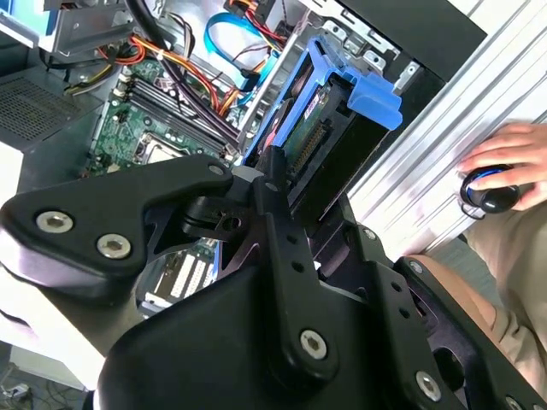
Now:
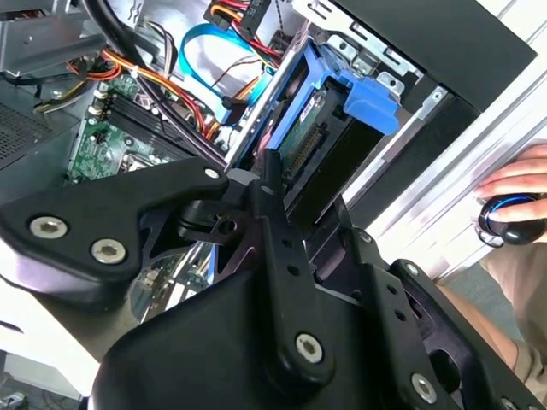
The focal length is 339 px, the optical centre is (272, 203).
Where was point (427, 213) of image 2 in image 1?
[415, 189]
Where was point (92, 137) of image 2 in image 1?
[115, 117]
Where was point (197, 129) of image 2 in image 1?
[211, 106]
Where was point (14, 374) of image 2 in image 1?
[19, 365]
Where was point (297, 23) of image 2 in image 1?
[298, 15]
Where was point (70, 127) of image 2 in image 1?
[95, 108]
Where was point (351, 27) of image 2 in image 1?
[342, 14]
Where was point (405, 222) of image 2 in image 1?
[394, 197]
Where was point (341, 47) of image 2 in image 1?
[334, 30]
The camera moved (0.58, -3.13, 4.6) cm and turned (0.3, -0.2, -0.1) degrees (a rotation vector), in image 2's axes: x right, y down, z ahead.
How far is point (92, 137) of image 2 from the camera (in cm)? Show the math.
Same point in image 1: (115, 117)
Lens distortion: small
With the camera's turn undone = (115, 117) rotated by (-0.3, 0.2, 0.1) degrees = (117, 119)
Parallax in x = 117 - 92 = 25 px
Pixels from centre = 117 - 272 = -155 px
Depth = (focal length * move right - pixels from centre * move ahead) / parallax = (339 * 0.58 - (-155) * 4.6) / 25 = (196.62 - (-713)) / 25 = 909.62 / 25 = 36.4 cm
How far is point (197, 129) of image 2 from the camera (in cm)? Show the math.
Same point in image 1: (211, 106)
Lens distortion: small
With the camera's turn undone = (211, 106) rotated by (-0.3, 0.2, 0.1) degrees = (212, 108)
Parallax in y = 108 - 129 = -21 px
Pixels from centre = 108 - 203 = -95 px
Depth = (focal length * move down - pixels from centre * move ahead) / parallax = (339 * (-3.13) - (-95) * 4.6) / (-21) = (-1061.07 - (-437)) / (-21) = -624.07 / (-21) = 29.7 cm
